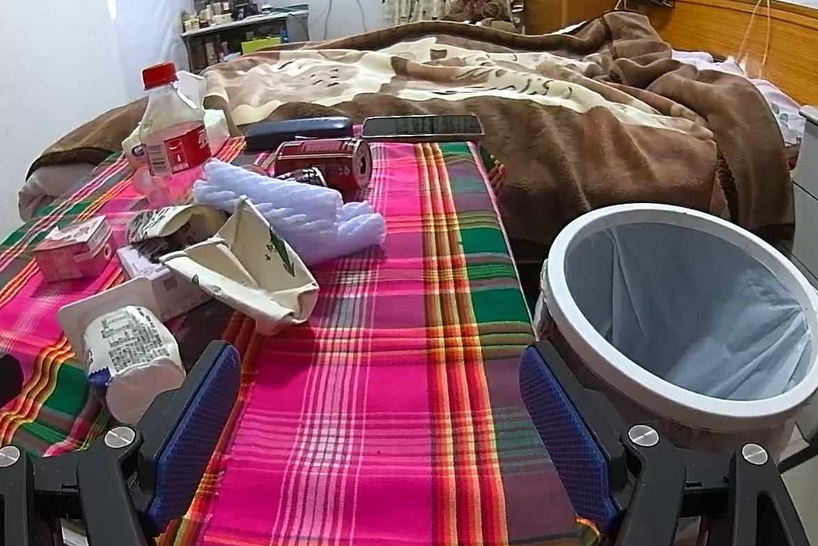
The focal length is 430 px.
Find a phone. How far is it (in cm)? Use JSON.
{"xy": [419, 127], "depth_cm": 54.5}
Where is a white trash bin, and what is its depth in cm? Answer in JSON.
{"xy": [668, 308], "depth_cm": 34.1}
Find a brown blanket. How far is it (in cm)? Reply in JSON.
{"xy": [590, 118], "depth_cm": 71.1}
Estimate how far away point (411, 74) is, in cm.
116.4
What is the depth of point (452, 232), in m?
0.34
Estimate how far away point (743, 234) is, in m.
0.28
